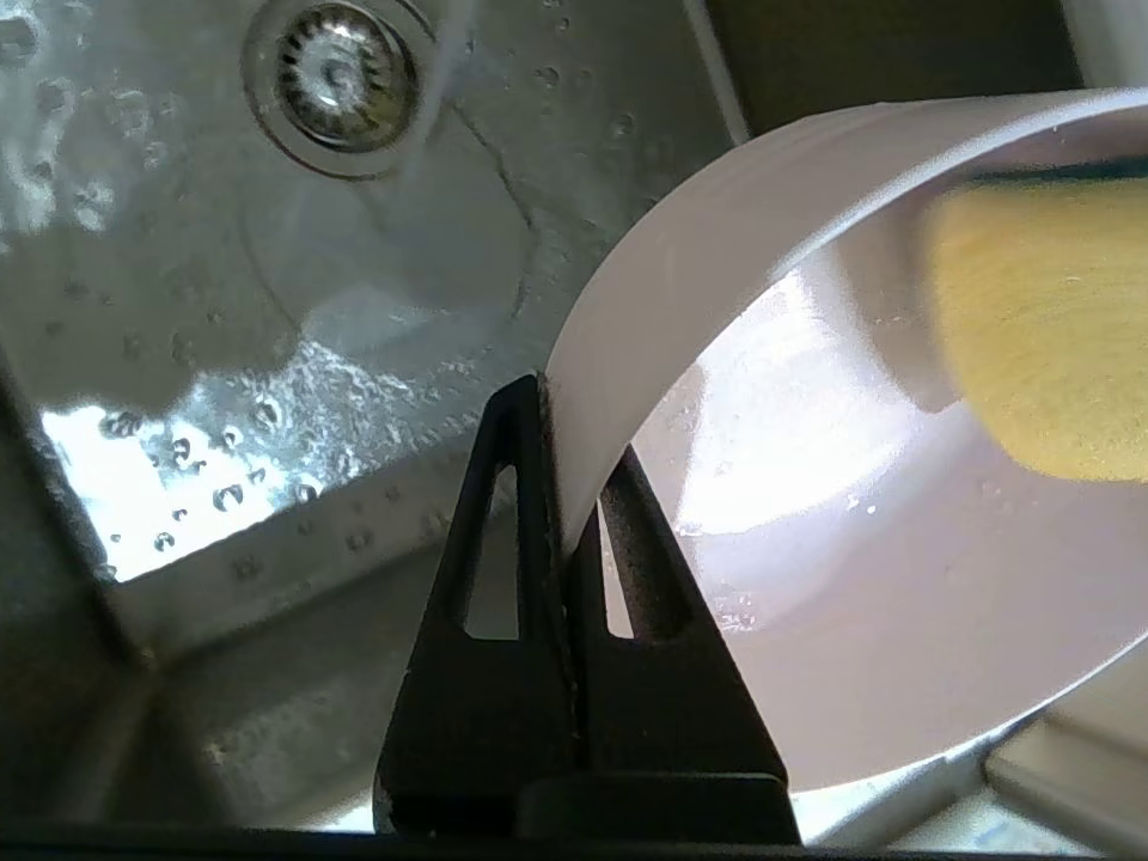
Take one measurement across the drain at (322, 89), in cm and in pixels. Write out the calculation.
Real size ≈ 10.0 cm
Opposite edges: (248, 89), (417, 89)
Apparent size = 417 - 248 = 169 px
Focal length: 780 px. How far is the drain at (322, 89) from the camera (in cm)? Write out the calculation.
Depth = focal length * real size / apparent size = 780 * 10.0 / 169 = 46.2 cm
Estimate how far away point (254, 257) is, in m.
0.449
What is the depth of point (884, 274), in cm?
15.9
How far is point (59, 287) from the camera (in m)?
0.421
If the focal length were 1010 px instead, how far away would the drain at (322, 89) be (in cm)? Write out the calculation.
Depth = focal length * real size / apparent size = 1010 * 10.0 / 169 = 59.8 cm
